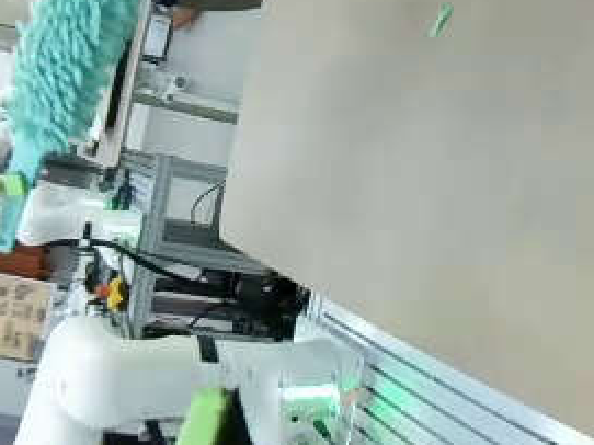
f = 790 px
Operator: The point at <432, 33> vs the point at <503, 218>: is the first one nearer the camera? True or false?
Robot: False.
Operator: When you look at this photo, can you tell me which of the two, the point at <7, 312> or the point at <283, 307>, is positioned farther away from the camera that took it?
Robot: point at <7, 312>
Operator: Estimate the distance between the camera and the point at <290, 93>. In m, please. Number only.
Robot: 1.054
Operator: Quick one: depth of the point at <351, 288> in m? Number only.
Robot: 0.803
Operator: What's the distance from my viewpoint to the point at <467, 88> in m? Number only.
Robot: 0.651
